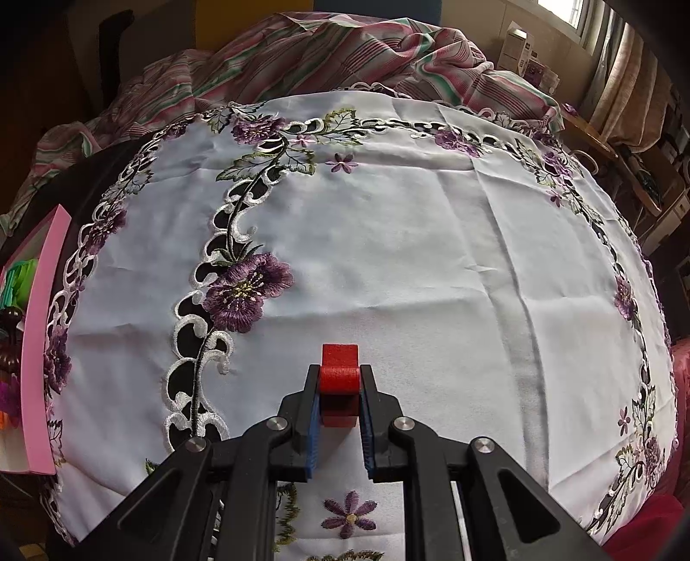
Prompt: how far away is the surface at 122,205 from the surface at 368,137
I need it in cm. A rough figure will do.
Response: 28cm

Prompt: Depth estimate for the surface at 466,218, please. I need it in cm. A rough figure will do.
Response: 20cm

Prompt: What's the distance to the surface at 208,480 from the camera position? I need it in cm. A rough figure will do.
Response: 6cm

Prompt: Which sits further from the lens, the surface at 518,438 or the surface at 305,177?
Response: The surface at 305,177

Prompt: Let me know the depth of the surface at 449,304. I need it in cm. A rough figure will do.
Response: 16cm

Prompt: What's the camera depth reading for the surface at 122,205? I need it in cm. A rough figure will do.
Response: 20cm

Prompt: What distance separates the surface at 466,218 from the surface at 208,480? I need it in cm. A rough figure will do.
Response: 24cm

